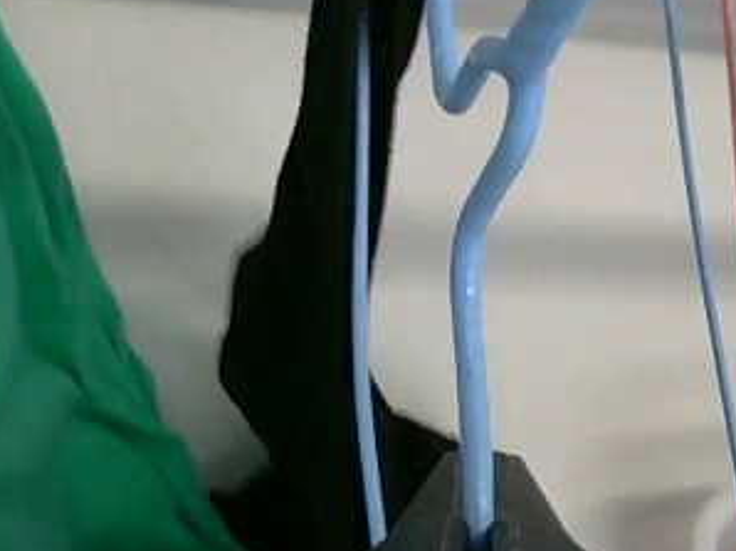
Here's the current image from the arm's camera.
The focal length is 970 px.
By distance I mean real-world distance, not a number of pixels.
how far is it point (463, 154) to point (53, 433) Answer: around 332 mm
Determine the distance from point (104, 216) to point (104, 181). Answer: around 24 mm
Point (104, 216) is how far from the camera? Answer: around 623 mm
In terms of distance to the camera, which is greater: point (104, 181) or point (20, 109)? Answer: point (104, 181)
